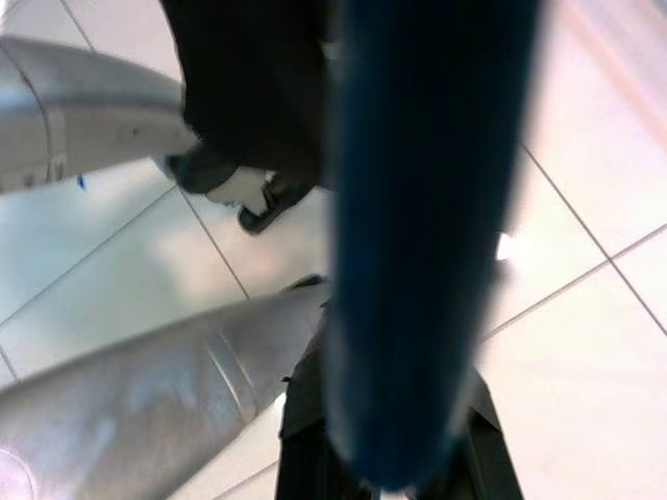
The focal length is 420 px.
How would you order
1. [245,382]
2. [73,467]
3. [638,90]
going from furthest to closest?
[638,90], [245,382], [73,467]

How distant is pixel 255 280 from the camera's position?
77.7 cm

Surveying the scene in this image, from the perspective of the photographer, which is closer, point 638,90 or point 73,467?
point 73,467

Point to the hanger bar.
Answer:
[417,229]

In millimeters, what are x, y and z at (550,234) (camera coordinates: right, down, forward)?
(343, -16, 665)

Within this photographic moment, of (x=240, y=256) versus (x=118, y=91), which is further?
(x=240, y=256)

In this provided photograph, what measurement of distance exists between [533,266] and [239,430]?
578mm

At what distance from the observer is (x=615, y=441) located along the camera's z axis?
0.64 m

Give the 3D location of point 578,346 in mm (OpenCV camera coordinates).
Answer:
(382, 159, 654)

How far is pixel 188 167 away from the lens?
0.42m

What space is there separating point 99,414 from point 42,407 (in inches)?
0.88

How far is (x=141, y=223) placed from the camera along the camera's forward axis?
84.0 cm

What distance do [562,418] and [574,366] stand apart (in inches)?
3.36

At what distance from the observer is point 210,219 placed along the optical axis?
0.80m

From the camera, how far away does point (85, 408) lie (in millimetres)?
187

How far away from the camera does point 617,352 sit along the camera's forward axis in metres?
0.64

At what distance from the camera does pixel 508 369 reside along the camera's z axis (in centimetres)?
68.0

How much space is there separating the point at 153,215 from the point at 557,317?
0.75m
